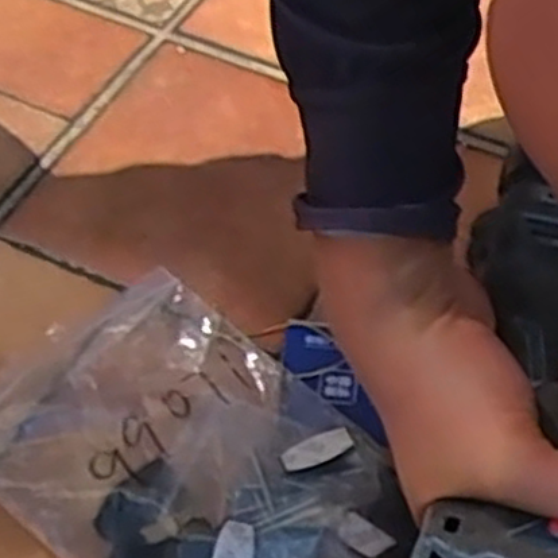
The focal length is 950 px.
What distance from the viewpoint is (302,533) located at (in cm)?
44.4

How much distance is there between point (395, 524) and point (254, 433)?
0.09 metres

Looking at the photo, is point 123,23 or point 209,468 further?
point 123,23

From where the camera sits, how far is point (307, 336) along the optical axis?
1.715ft

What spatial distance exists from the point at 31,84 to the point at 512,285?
0.39m

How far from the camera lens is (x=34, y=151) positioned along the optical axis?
61.2 centimetres

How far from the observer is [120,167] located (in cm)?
60.4

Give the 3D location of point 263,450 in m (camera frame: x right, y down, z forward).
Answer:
(-0.008, 0.087, 0.485)

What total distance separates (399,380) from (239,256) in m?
0.24

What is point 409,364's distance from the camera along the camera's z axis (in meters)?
0.32

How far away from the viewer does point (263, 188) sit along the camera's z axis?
1.930 ft

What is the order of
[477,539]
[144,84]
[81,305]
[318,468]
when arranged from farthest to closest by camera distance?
1. [144,84]
2. [81,305]
3. [318,468]
4. [477,539]

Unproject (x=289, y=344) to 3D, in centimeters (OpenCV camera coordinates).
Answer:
(0.6, 3.6, 52.3)

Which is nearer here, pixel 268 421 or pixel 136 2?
pixel 268 421

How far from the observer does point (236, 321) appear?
0.53 metres

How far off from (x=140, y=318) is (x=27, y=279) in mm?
75

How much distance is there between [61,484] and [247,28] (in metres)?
0.36

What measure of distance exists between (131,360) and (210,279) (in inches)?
2.57

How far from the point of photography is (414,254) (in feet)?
1.09

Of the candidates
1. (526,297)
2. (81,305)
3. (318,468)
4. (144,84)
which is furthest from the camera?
(144,84)

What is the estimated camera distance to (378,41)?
0.31m

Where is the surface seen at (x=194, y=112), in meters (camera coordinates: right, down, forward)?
(-0.054, -0.108, 0.626)

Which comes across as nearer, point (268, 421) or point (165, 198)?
point (268, 421)
